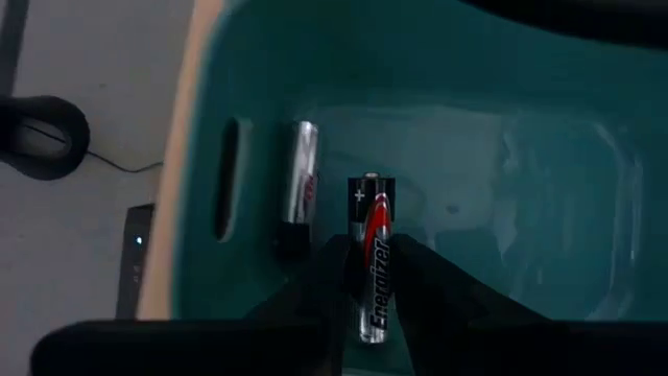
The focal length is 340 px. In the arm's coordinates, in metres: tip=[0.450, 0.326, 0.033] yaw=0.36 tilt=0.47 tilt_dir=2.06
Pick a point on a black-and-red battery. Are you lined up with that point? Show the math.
Black-and-red battery: at (375, 261)
Going straight down, the gripper lands at: (367, 250)
Error right in the image ≈ 0.002 m
Error up in the image ≈ -0.003 m
Image right, in the arm's axes = (cos(yaw), sin(yaw)) = (cos(0.36), sin(0.36)) = (0.936, 0.352)
Image up, in the arm's axes = (-sin(yaw), cos(yaw)) = (-0.352, 0.936)
Move = error right × image right + error up × image up = 0.002 × (0.936, 0.352) + (-0.003) × (-0.352, 0.936) = (0.003, -0.002) m
Goal = tip + move = (0.450, 0.326) + (0.003, -0.002) = (0.453, 0.324) m
Length of the move = √(0.003² + (-0.002)²) = 0.004 m
Lined up (within 0.02 m)? 0.004 < 0.02, so yes
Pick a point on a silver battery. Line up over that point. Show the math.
Silver battery: at (301, 188)
Going straight down, the gripper lands at: (367, 250)
Error right in the image ≈ -0.020 m
Error up in the image ≈ 0.019 m
Image right, in the arm's axes = (cos(yaw), sin(yaw)) = (cos(0.36), sin(0.36)) = (0.936, 0.352)
Image up, in the arm's axes = (-sin(yaw), cos(yaw)) = (-0.352, 0.936)
Move = error right × image right + error up × image up = -0.020 × (0.936, 0.352) + 0.019 × (-0.352, 0.936) = (-0.025, 0.011) m
Goal = tip + move = (0.450, 0.326) + (-0.025, 0.011) = (0.425, 0.337) m
Length of the move = √((-0.025)² + 0.011²) = 0.027 m
Lined up before moving (within 0.02 m)? 0.027 ≥ 0.02, so no
